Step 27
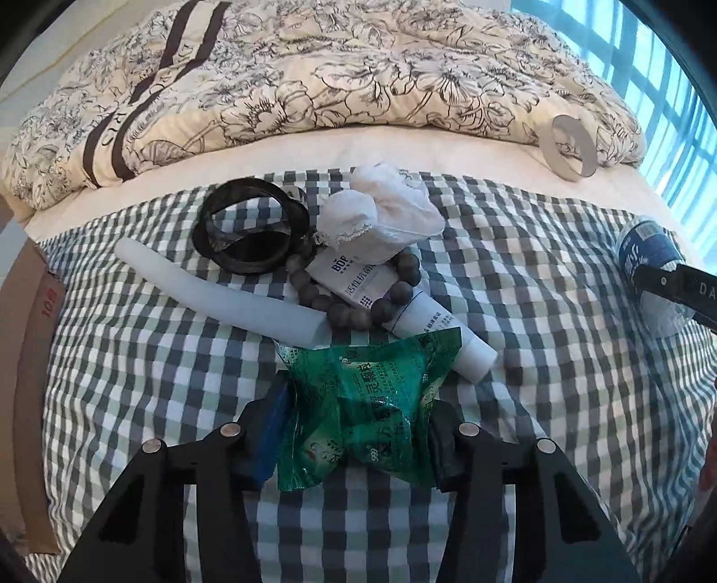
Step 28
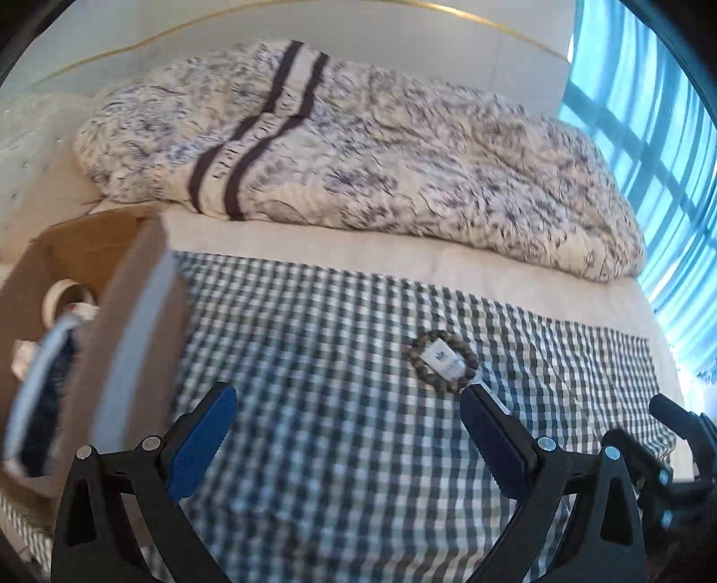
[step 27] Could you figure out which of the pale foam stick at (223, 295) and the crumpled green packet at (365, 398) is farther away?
the pale foam stick
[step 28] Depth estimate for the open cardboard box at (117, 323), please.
approx. 13.9 cm
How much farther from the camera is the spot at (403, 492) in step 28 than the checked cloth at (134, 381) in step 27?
6.8 cm
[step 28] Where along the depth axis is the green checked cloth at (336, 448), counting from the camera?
approx. 21.7 cm
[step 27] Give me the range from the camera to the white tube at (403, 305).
approx. 13.5 cm
